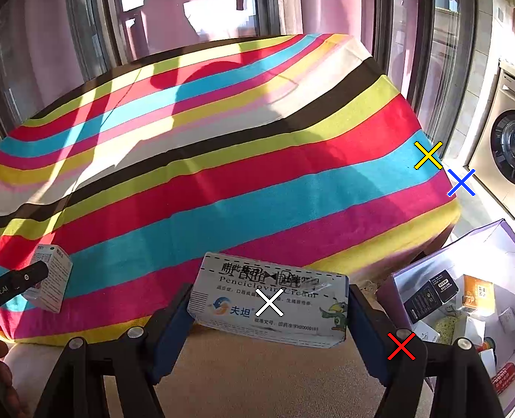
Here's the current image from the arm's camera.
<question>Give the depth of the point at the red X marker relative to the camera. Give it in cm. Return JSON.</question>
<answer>{"result_cm": 5.8}</answer>
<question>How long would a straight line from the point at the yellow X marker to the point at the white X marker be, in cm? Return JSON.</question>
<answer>{"result_cm": 30.0}</answer>
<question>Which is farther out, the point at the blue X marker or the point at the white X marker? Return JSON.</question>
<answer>{"result": "point at the blue X marker"}</answer>
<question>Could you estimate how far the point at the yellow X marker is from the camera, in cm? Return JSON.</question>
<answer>{"result_cm": 24.8}</answer>
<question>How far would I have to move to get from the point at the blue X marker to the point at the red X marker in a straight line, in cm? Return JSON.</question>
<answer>{"result_cm": 165.6}</answer>
